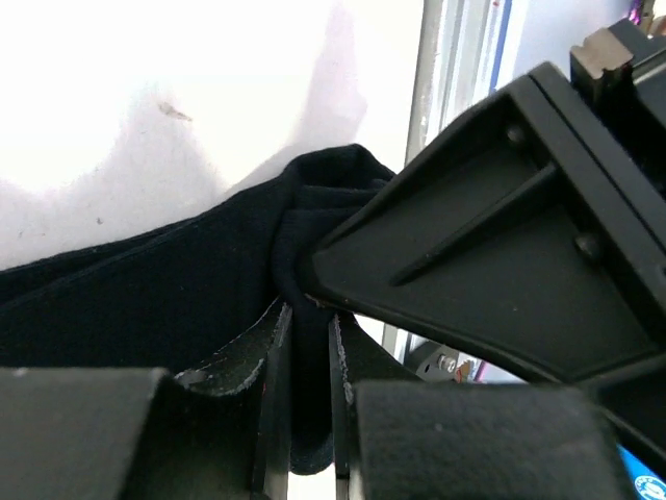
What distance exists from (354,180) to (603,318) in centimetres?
9.7

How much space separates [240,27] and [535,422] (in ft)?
0.382

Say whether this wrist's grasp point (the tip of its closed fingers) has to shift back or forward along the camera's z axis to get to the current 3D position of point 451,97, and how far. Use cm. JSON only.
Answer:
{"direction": "forward", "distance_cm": 5.7}

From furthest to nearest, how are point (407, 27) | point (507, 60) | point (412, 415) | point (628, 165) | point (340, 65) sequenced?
point (507, 60) > point (407, 27) > point (340, 65) > point (628, 165) > point (412, 415)

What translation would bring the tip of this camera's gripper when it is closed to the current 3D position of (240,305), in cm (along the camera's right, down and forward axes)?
(-2.3, 0.0, -1.7)

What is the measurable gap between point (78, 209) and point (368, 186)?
0.096 metres

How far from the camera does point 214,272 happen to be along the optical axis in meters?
0.123

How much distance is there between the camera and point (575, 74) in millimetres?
86

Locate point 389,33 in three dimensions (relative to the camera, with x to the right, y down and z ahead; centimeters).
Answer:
(2.3, -8.6, 15.9)

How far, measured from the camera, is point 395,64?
0.548 ft

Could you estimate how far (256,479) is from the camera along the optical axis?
7.2 cm

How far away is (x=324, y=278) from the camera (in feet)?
0.400

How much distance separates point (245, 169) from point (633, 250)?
0.329ft

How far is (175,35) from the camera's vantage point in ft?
0.323

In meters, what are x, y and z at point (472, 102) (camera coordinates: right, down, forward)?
(0.079, -0.083, 0.225)

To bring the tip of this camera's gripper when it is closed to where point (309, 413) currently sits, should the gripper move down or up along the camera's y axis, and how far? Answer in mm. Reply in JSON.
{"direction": "down", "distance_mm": 33}

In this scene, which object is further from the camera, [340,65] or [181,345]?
[340,65]

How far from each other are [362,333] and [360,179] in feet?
0.237

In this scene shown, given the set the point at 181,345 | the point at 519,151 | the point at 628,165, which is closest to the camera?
the point at 628,165

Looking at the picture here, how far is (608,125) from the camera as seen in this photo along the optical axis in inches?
3.56

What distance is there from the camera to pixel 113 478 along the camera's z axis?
3.0cm

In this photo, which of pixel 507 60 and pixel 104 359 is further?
pixel 507 60

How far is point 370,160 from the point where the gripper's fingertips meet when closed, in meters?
0.057

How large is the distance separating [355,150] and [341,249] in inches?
1.99

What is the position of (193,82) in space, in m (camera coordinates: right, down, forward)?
(-0.036, -0.044, 0.105)

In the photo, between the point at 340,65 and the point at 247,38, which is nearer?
the point at 247,38

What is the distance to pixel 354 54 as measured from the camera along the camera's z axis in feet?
0.484
